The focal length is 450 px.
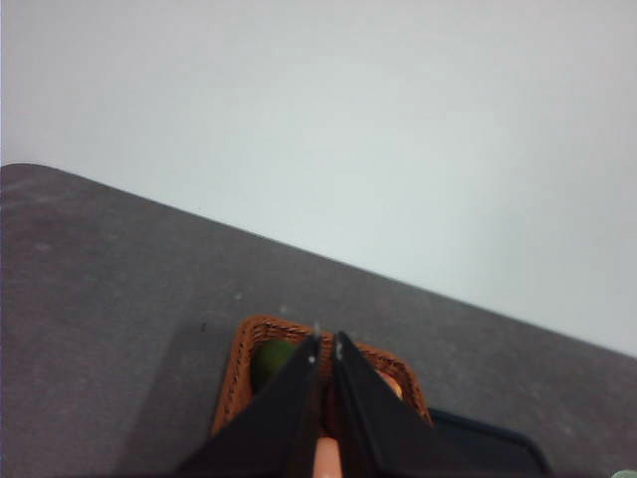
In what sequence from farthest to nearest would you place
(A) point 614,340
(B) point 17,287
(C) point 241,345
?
(A) point 614,340 > (B) point 17,287 > (C) point 241,345

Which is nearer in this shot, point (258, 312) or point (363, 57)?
point (258, 312)

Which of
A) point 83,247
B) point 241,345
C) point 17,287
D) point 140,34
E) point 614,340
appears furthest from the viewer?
point 614,340

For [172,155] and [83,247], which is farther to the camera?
[172,155]

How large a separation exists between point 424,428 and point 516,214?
0.771 meters

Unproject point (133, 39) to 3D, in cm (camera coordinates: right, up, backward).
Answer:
(-27.9, 28.1, -64.2)

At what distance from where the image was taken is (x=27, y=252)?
52.2 centimetres

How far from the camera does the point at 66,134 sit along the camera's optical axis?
2.292 ft

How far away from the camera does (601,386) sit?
77.8cm

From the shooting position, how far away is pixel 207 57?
0.656 m

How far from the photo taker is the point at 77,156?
2.346ft

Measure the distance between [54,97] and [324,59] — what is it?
1.327 ft

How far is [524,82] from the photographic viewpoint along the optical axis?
27.14 inches

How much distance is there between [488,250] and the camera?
816 mm

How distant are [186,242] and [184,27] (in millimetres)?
305

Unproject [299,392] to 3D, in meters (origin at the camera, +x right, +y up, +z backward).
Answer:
(-0.007, -0.032, -0.092)

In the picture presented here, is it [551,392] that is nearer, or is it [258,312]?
[258,312]

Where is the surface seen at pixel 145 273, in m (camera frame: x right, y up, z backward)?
(-0.235, -0.044, -0.574)

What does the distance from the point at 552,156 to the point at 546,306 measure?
0.302m

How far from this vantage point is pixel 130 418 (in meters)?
0.389

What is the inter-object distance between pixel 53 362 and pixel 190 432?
13.9 centimetres

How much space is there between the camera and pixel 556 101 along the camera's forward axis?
0.703m

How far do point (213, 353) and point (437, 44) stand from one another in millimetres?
524
